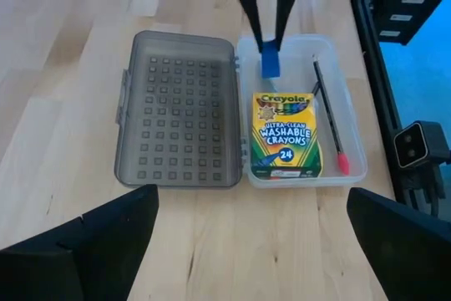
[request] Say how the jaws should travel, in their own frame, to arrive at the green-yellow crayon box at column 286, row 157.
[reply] right: 1.9 in, down: 1.7 in, forward: 6.5 in
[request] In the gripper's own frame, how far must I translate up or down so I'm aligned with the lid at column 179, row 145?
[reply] down: 1.8 in
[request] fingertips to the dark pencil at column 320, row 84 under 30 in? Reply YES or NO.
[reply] YES
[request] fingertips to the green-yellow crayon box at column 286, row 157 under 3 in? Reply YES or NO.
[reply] NO
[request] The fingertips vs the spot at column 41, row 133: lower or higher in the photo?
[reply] lower
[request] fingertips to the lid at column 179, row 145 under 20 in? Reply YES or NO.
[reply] YES
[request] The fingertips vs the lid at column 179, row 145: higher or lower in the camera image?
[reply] lower
